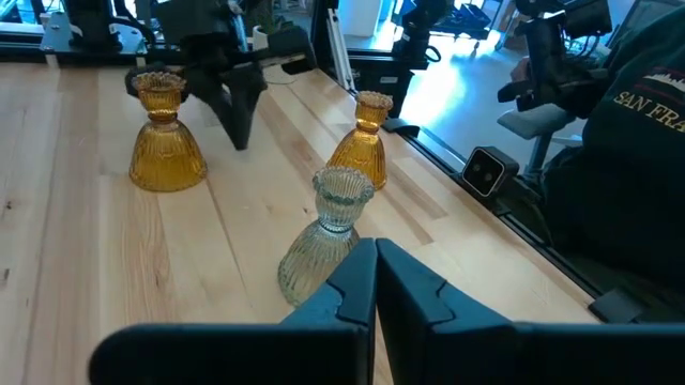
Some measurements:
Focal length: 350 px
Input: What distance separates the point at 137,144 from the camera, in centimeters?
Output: Depth: 32.1 cm.
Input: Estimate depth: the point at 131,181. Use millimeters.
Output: About 329 mm.
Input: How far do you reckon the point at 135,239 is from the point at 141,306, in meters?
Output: I get 0.067 m.
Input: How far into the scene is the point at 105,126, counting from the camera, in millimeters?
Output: Roughly 395 mm.
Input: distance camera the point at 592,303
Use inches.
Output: Somewhere near 11.8 in.
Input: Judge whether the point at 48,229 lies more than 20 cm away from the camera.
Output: yes
